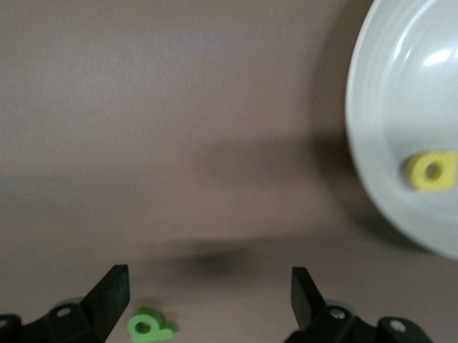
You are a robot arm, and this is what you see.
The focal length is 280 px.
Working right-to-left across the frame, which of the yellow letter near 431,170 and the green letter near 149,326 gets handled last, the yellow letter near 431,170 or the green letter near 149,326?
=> The green letter
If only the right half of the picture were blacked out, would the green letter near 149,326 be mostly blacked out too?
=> No
